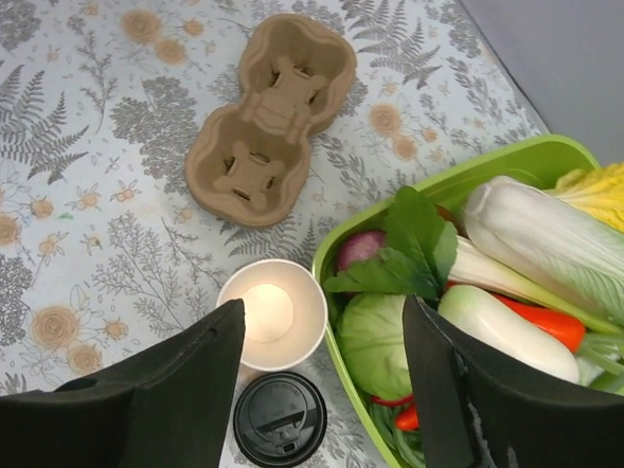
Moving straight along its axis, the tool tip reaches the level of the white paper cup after 126mm.
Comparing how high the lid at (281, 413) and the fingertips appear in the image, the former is lower.
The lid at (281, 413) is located 309mm from the end effector's fingertips.
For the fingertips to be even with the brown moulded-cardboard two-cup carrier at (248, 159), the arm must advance 267mm.
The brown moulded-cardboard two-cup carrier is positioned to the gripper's left.
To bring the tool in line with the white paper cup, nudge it left.
